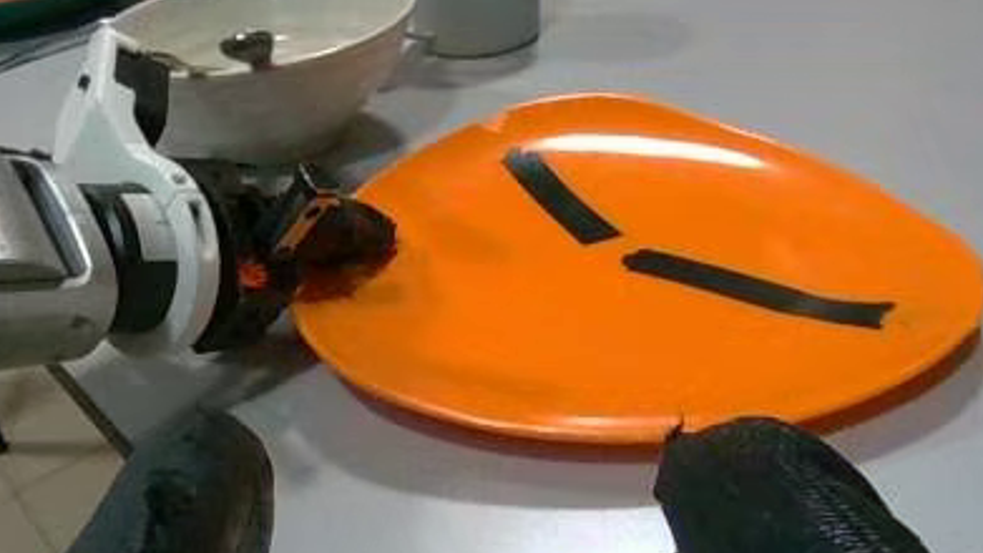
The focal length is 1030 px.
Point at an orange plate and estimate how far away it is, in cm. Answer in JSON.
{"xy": [506, 328], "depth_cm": 35.3}
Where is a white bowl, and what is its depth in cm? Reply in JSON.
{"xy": [338, 18], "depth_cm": 52.7}
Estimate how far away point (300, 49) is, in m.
0.535
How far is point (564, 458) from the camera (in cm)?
30.1
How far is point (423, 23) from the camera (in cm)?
57.7
